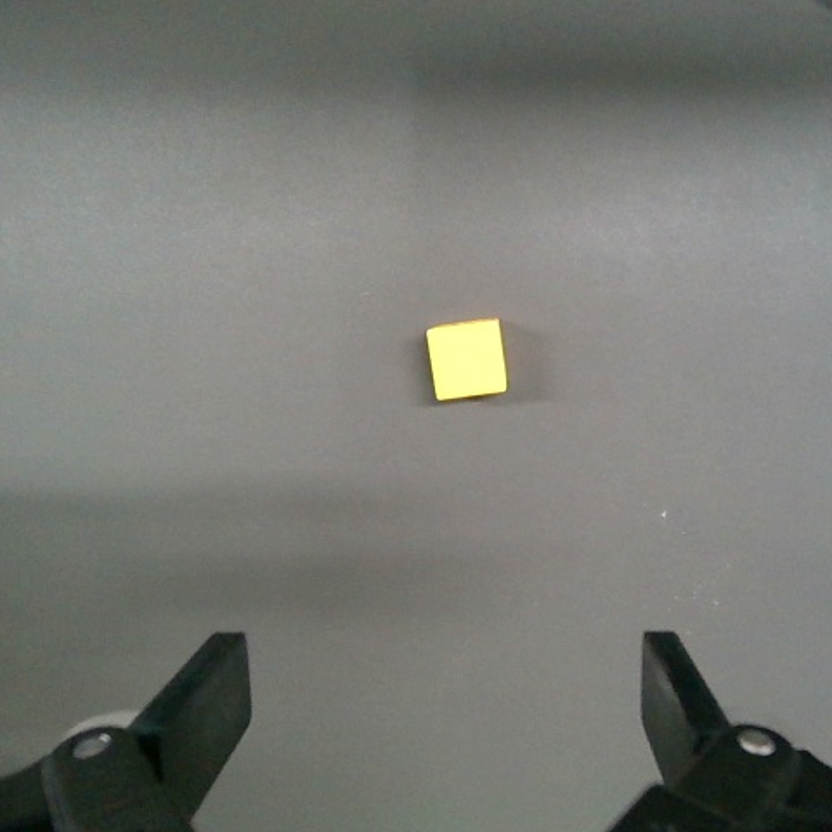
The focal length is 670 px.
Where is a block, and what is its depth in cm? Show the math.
Location: (465, 351)
Endpoints: (462, 323), (471, 395)
Apparent size = √((471 - 462)² + (395 - 323)²) = 73 px
Real size ≈ 5.0 cm
Distance from the camera = focal length × real size / apparent size = 670 × 5.0 / 73 = 45.9 cm
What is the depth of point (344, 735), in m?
0.566
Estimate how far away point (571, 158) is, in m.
0.482
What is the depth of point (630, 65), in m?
0.471
